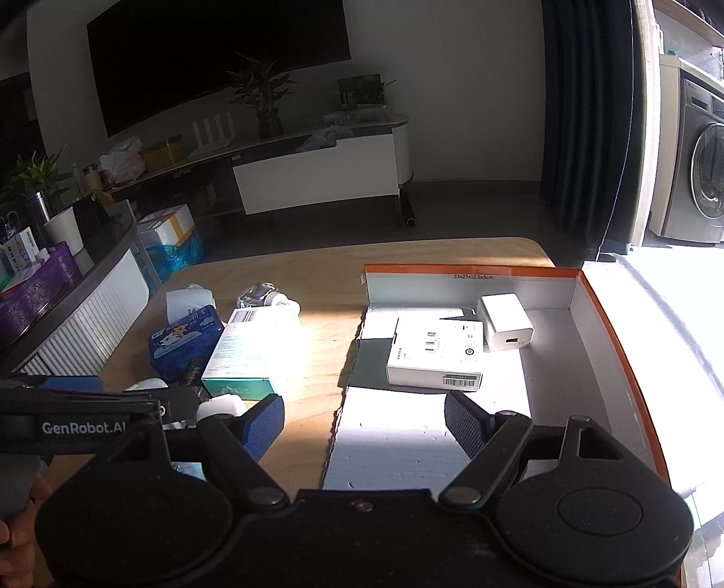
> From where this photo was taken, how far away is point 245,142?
Approximately 125.0 cm.
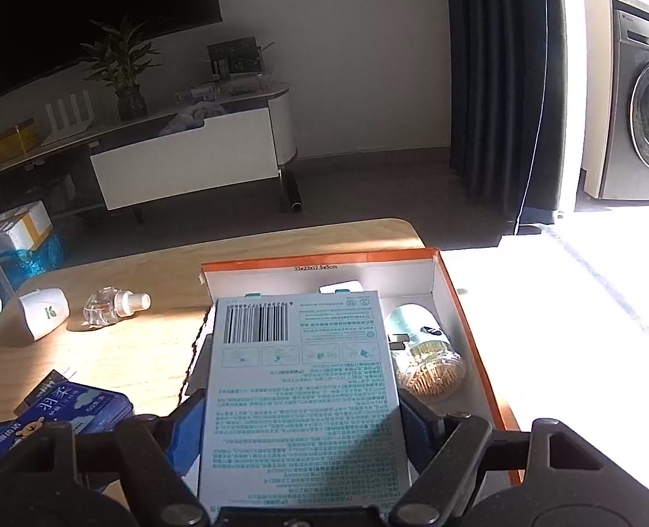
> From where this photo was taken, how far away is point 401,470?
Approximately 10.4 cm.
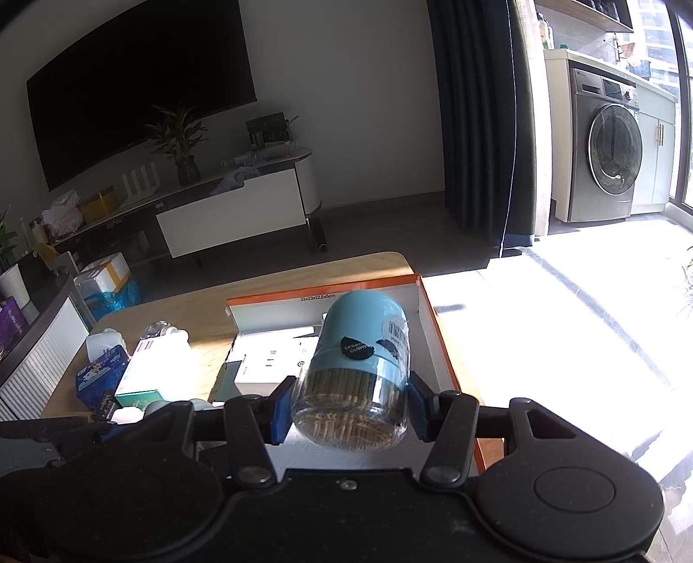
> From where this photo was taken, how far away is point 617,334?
Approximately 73.8 cm.
